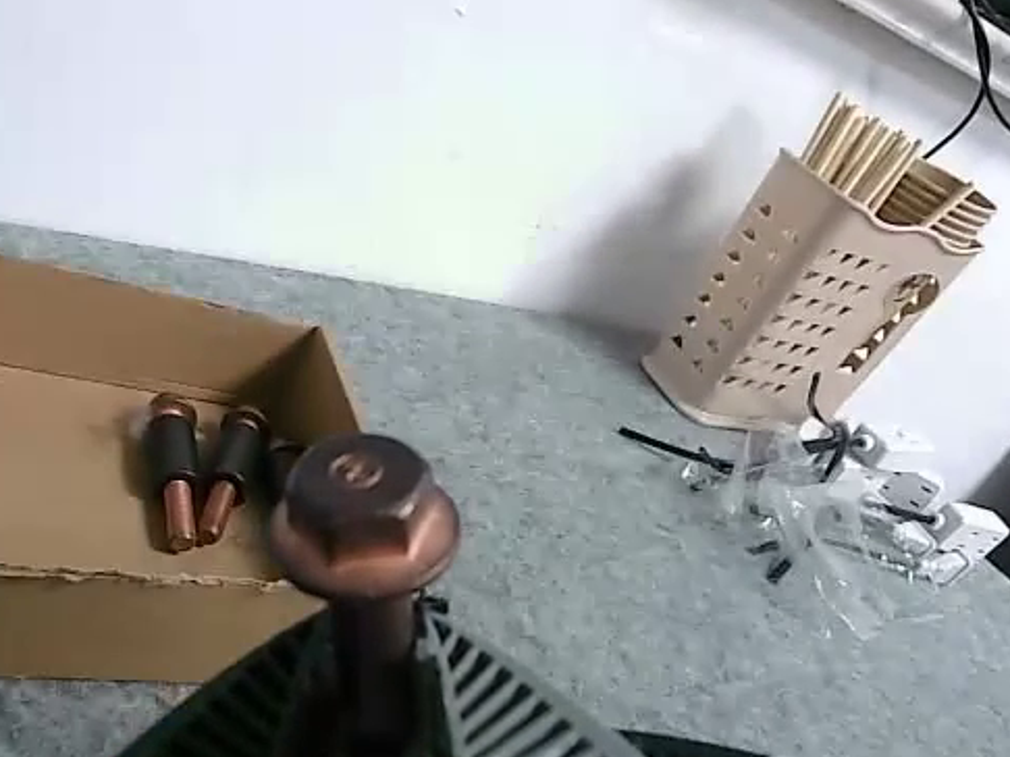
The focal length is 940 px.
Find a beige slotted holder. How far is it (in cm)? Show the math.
Position in the image: (819, 256)
Opposite edges: (726, 424), (872, 214)
Span in the image = sqrt((872 - 726)^2 + (424 - 214)^2) = 256 px
Real span ≈ 14.1 cm
Depth = focal length * real span / span in the image = 940 * 14.1 / 256 = 51.8 cm
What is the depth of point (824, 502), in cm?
51.8
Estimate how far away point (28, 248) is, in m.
0.430
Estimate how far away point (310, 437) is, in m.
0.371
